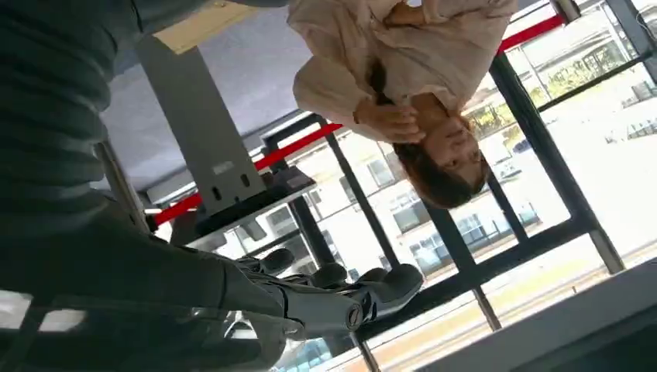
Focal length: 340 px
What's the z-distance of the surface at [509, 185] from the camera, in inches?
135.2 in from the camera.
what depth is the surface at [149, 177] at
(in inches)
126.9 in, roughly.
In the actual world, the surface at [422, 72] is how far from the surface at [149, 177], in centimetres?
They're about 305.7 cm apart.
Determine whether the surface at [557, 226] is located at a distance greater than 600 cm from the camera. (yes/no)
no
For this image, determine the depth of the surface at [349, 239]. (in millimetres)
Its depth is about 3598 mm.
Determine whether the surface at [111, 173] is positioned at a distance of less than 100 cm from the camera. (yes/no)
no
